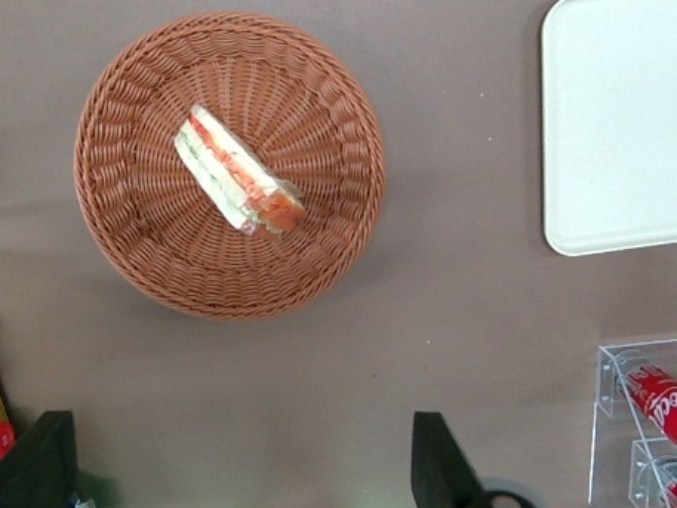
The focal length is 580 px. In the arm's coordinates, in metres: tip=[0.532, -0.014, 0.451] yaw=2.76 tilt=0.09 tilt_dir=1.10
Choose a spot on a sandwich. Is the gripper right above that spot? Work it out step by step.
Sandwich: pixel (236, 171)
Where the gripper would land: (277, 201)
Error right in the image ≈ -0.035 m
Error up in the image ≈ 0.024 m
Image right, in the arm's axes = (cos(yaw), sin(yaw)) = (cos(2.76), sin(2.76)) = (-0.928, 0.372)
Image up, in the arm's axes = (-sin(yaw), cos(yaw)) = (-0.372, -0.928)
Move = error right × image right + error up × image up = -0.035 × (-0.928, 0.372) + 0.024 × (-0.372, -0.928) = (0.024, -0.035) m
New position = tip + move = (0.532, -0.014) + (0.024, -0.035) = (0.556, -0.049) m
Length of the move = √(0.024² + (-0.035)²) = 0.042 m
Lined up (within 0.02 m)? 0.042 ≥ 0.02, so no
